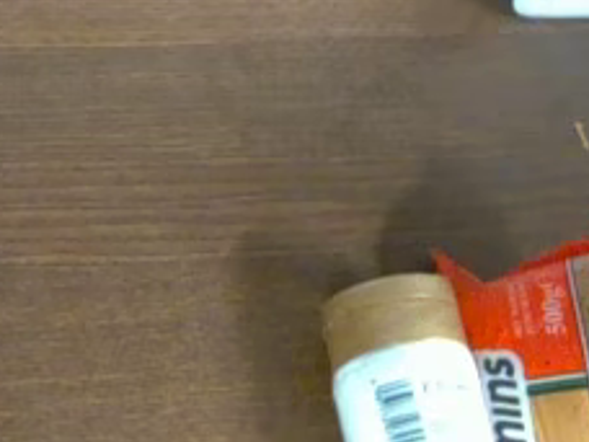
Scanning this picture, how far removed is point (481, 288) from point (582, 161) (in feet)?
0.351

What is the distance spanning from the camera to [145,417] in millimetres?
308

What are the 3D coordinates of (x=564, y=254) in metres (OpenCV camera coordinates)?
(0.095, 0.013, 0.337)

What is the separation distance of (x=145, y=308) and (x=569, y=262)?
0.155 m

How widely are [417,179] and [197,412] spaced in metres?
0.147

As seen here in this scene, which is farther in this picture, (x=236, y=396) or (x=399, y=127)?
(x=399, y=127)

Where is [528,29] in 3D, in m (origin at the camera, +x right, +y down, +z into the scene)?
(0.108, -0.091, 0.452)

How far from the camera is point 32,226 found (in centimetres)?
32.7

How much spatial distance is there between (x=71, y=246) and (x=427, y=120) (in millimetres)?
175

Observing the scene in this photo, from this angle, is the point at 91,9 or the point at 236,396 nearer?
the point at 236,396

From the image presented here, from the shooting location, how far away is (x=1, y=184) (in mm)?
331

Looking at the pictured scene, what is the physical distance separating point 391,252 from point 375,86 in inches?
3.25

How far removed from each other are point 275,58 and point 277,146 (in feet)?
0.153

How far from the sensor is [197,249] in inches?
13.59

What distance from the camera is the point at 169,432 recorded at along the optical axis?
0.308 meters

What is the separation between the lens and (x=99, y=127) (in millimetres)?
357

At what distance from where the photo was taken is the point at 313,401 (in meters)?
0.332

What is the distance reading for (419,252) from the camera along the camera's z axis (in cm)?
37.8

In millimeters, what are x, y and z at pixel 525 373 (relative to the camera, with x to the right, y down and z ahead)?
(79, 55, 320)

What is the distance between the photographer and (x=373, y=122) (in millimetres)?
400
